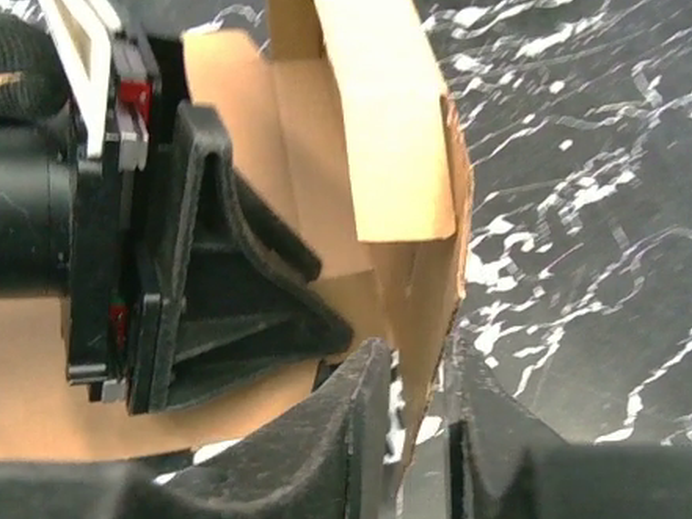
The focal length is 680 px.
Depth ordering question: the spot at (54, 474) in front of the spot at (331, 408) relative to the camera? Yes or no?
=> yes
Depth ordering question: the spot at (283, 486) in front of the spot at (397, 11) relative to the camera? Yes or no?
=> yes
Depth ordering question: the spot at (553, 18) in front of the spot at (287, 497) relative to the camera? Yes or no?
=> no
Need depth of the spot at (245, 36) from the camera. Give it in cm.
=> The estimated depth of the spot at (245, 36) from the camera is 40.9 cm.
